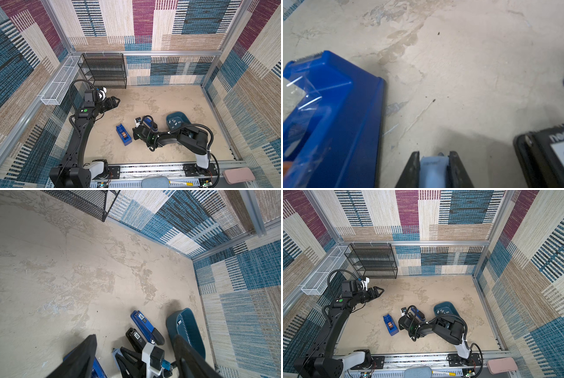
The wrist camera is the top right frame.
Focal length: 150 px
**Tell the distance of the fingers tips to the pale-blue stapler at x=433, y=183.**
around 1.4 cm

